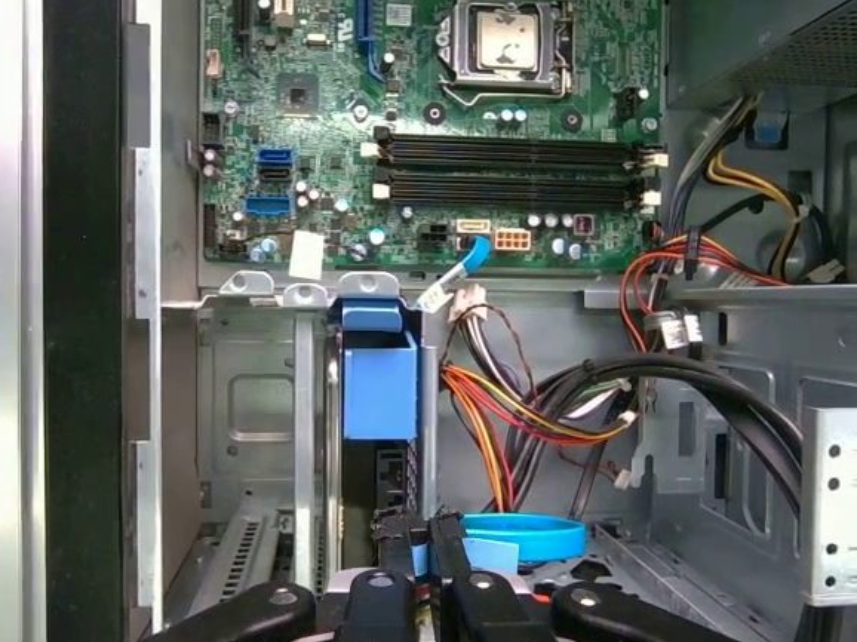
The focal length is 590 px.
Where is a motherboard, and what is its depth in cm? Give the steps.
Location: (409, 103)
Opposite edges: (202, 111), (660, 111)
Size in the image = 660 - 202 = 458 px
Actual size: about 25.0 cm
Depth = focal length * actual size / size in the image = 590 * 25.0 / 458 = 32.2 cm
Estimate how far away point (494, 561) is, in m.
0.150
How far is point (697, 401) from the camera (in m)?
0.284
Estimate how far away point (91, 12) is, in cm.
14.6
